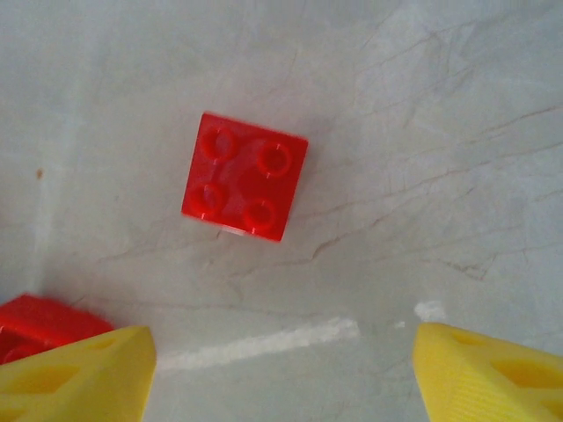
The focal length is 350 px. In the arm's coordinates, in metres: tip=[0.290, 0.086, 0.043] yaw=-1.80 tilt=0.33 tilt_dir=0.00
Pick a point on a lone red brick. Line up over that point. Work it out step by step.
Lone red brick: at (245, 176)
Spot straight below the gripper: (289, 296)
Error right in the image ≈ -0.010 m
Error up in the image ≈ 0.044 m
Image right, in the arm's axes = (cos(yaw), sin(yaw)) = (cos(-1.80), sin(-1.80)) = (-0.227, -0.974)
Image up, in the arm's axes = (-sin(yaw), cos(yaw)) = (0.974, -0.227)
Move = error right × image right + error up × image up = -0.010 × (-0.227, -0.974) + 0.044 × (0.974, -0.227) = (0.045, 0.000) m
Target = tip + move = (0.290, 0.086) + (0.045, 0.000) = (0.335, 0.086) m
Length of the move = √(0.045² + 0.000²) = 0.045 m
Lined up to begin with (within 0.02 m)? 0.045 ≥ 0.02, so no
